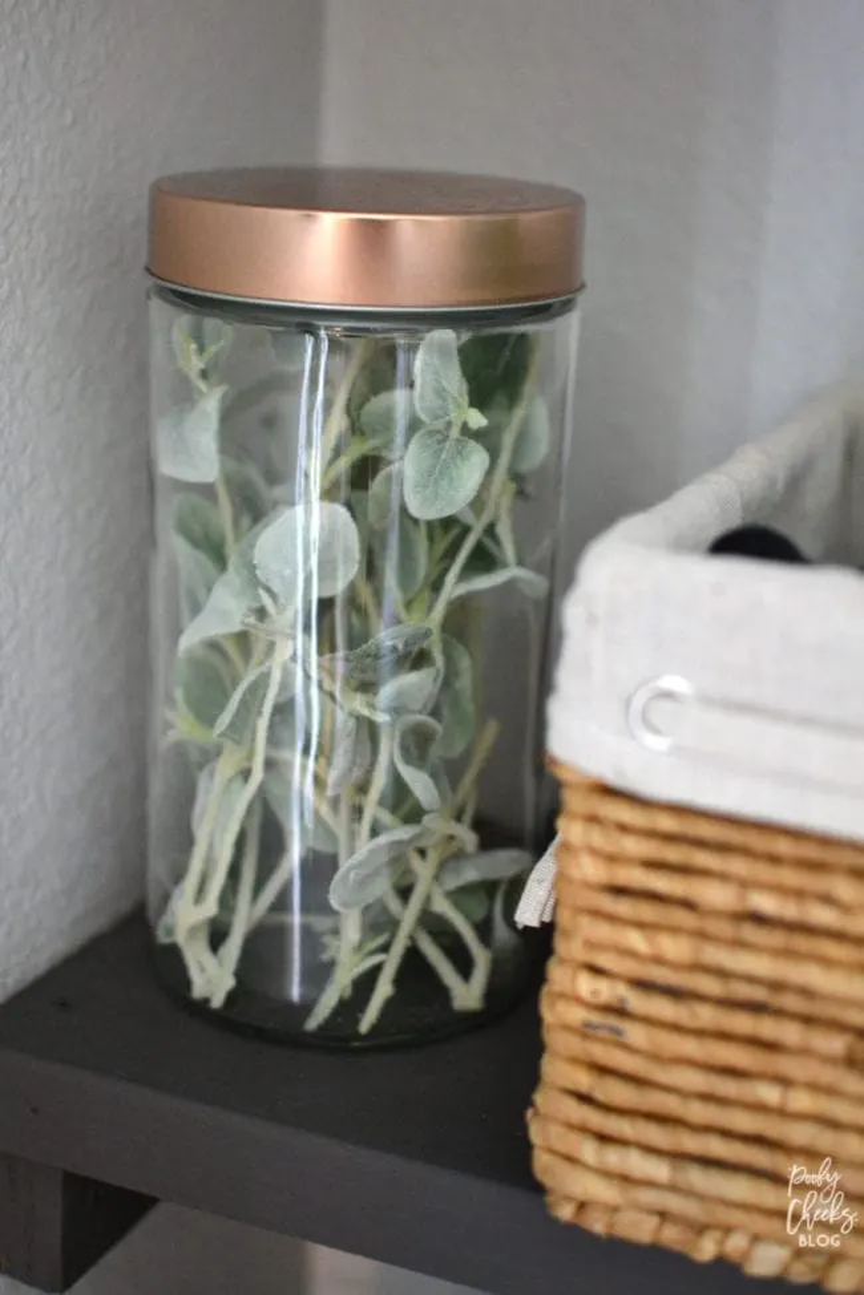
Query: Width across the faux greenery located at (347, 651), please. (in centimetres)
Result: 9.6 cm
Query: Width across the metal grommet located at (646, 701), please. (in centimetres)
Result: 1.6 cm
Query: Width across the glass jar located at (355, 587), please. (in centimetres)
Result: 10.2 cm
